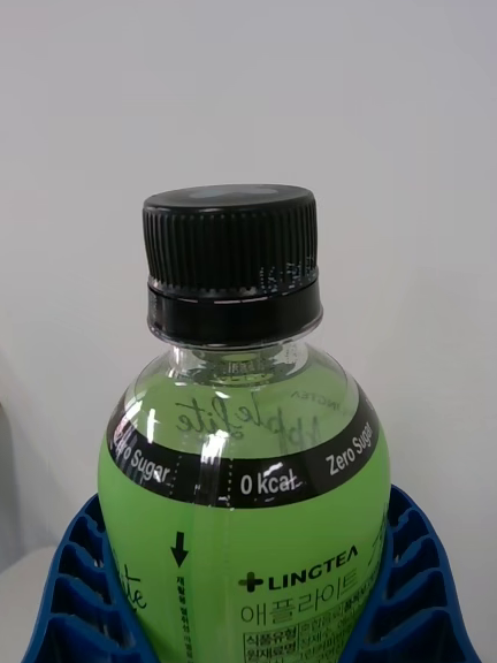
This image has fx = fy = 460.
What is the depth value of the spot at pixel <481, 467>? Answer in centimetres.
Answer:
25.9 cm or so.
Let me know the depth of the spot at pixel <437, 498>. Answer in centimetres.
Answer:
I'd say 28.2 cm.
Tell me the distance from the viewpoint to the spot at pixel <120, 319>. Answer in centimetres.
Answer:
Roughly 38.8 cm.
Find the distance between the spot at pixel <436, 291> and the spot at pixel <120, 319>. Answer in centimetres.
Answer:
They're about 25.7 cm apart.
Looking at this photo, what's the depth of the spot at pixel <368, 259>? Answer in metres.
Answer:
Its depth is about 0.250 m.
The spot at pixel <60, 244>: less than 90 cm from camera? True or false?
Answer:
true
